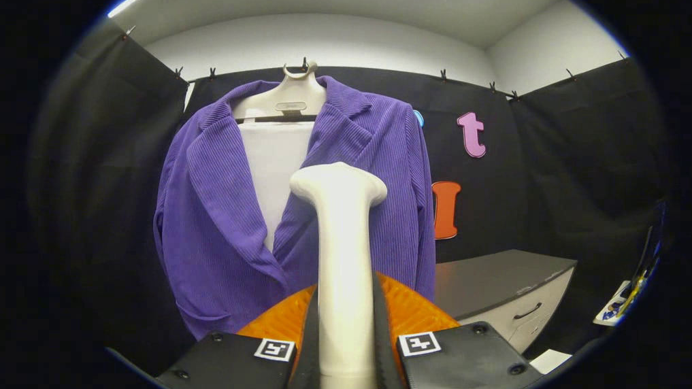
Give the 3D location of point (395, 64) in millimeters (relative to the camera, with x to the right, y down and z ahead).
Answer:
(376, -1141, 1398)

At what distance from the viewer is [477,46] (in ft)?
5.100

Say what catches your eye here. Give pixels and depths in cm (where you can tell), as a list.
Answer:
- grey-topped cabinet (506, 285): 36.7 cm
- garment steamer (343, 264): 12.5 cm
- purple corduroy jacket (213, 210): 23.0 cm
- white panel (273, 169): 27.3 cm
- pale hanger (288, 101)

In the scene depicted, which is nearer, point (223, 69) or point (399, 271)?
point (399, 271)

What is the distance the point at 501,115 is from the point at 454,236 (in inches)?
32.69

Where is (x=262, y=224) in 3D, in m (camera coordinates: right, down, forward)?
(-0.098, 0.040, 0.246)

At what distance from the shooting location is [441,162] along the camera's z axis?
0.927 metres

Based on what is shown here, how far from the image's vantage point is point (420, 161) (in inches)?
11.96

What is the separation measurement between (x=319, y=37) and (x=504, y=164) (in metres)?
1.686

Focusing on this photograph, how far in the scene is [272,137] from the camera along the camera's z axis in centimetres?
28.4

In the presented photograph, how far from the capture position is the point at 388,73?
3.153 feet

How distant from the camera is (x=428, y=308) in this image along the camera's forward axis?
3.67 inches

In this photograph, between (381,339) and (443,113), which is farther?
(443,113)

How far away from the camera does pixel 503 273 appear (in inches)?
17.49

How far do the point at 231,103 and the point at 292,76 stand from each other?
0.111 m

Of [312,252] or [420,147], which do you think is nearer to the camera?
[312,252]

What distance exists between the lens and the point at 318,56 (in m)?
1.323

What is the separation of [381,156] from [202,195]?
23.5 centimetres
